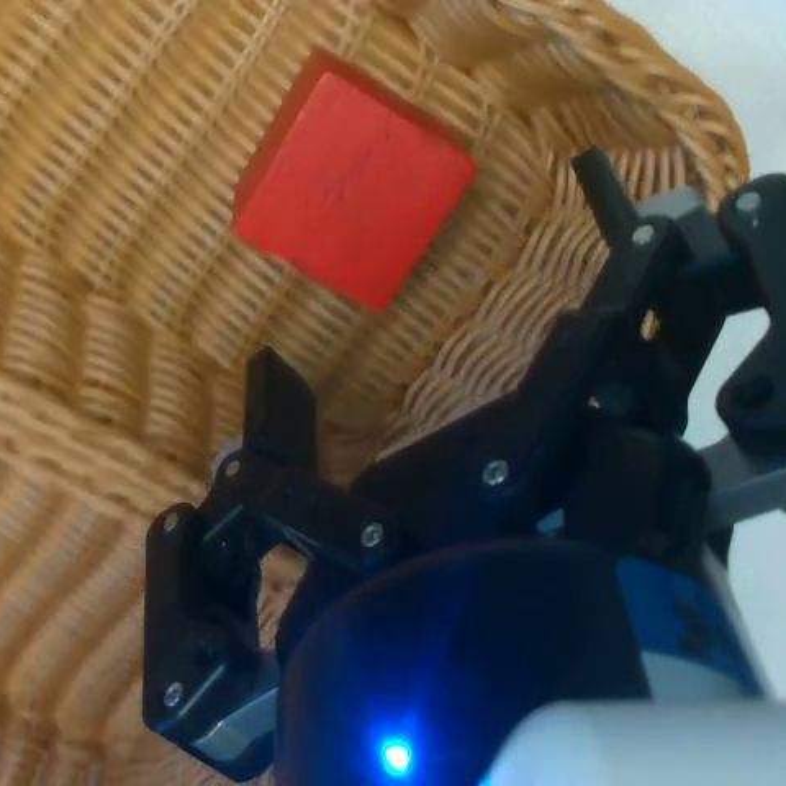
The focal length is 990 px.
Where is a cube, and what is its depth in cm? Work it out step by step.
Pixel: (351, 179)
Endpoints: (265, 134), (436, 234)
Size in pixels = √((436 - 265)² + (234 - 134)²) = 198 px
True size ≈ 6.0 cm
Depth = focal length × true size / size in pixels = 990 × 6.0 / 198 = 30.0 cm
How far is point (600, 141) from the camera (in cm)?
30.5
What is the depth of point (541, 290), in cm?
33.5
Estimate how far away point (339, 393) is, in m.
0.365
